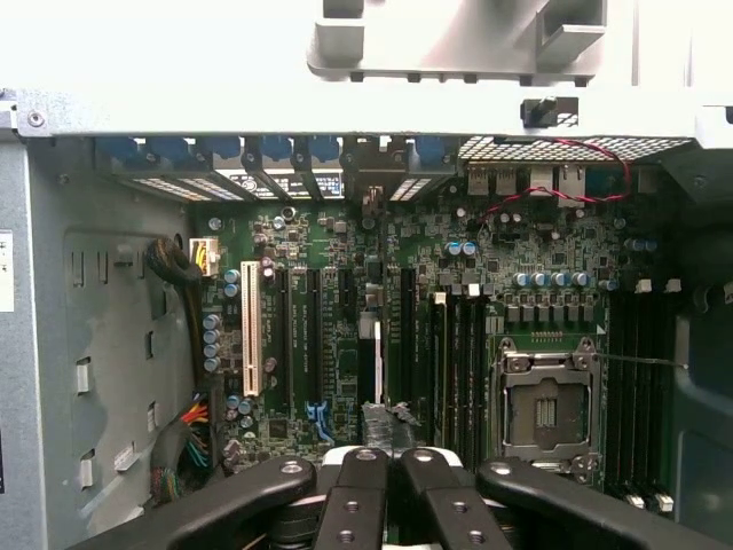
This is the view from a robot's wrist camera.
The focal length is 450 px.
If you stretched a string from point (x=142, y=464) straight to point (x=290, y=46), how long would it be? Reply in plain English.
They're about 27 cm apart.

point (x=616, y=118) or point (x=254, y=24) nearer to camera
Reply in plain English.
Point (x=616, y=118), by the look of it.

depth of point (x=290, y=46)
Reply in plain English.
About 31 cm from the camera.

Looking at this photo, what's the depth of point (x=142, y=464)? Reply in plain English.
Somewhere near 23 cm.

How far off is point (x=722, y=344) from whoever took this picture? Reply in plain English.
Looks like 27 cm.

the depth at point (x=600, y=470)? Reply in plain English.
About 31 cm.

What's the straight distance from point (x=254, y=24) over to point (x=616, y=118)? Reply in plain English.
Just about 25 cm.

